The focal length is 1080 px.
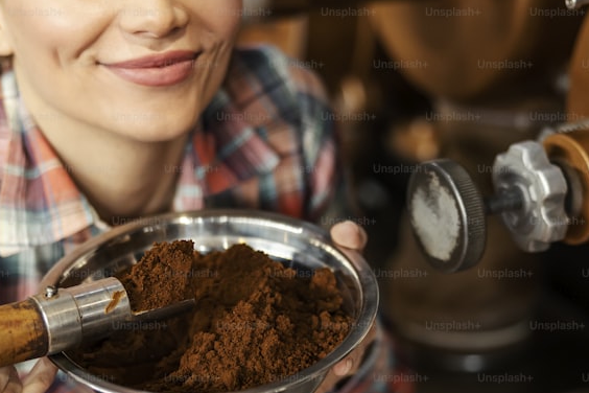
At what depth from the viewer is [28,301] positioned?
0.73 metres

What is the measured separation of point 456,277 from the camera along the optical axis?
1.42 m

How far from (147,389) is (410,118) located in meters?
0.99

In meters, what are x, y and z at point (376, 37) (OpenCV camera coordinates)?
(0.12, -0.24, 1.63)

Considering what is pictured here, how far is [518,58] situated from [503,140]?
151mm

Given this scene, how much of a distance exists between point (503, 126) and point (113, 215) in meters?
0.56

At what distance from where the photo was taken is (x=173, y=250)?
0.83 metres

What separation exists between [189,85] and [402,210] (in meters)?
0.93

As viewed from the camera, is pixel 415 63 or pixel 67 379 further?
pixel 415 63

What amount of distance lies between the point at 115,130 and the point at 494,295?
0.69 metres

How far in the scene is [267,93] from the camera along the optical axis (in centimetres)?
120

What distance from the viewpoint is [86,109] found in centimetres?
93

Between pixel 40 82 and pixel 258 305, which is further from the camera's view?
pixel 40 82

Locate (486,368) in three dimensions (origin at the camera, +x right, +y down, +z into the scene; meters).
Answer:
(0.25, 0.23, 1.43)

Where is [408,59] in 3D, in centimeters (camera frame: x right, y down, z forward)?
(15, -18, 142)

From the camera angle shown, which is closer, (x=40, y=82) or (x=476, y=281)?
(x=40, y=82)

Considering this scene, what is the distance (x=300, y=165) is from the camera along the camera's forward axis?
47.1 inches

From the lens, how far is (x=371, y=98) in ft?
5.51

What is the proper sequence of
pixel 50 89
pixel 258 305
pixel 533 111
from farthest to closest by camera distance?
1. pixel 533 111
2. pixel 50 89
3. pixel 258 305

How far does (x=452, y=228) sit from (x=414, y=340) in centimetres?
62

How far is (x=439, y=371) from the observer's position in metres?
1.43

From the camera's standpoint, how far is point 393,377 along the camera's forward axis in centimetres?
124

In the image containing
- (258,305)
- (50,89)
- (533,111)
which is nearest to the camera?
(258,305)
